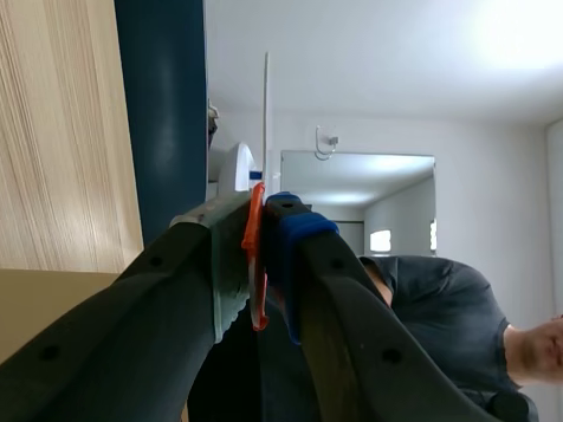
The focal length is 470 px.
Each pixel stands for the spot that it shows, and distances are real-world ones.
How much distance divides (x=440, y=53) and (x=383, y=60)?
26.8 centimetres

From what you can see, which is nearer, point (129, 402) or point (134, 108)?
point (129, 402)

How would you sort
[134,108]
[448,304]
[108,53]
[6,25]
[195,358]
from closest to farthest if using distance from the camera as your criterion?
[195,358]
[6,25]
[108,53]
[134,108]
[448,304]

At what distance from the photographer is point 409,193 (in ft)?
10.72

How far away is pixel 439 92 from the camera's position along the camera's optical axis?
253.0 centimetres

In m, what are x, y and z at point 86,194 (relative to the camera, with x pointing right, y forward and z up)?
(-0.179, 0.434, 0.015)

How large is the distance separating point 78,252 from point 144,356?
0.38 metres

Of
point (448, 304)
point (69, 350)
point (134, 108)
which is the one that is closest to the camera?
point (69, 350)

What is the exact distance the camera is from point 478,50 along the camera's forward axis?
204.2cm

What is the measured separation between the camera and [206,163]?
664mm

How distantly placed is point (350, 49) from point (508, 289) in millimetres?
1805

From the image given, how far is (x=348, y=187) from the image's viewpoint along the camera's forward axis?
3.39 meters

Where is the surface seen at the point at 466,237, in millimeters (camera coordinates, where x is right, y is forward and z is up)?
(1175, 2884, -166)

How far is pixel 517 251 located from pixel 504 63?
1275mm

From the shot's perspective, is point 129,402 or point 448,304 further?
point 448,304

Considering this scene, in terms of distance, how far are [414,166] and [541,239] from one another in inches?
36.29

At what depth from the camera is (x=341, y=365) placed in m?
0.07

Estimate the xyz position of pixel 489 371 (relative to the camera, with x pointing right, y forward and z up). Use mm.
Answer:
(475, 1041, -369)

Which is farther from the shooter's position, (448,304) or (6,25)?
(448,304)

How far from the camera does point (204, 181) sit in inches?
26.15

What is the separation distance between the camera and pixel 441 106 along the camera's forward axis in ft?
8.93

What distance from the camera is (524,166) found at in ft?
9.52

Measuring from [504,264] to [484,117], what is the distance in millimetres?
938
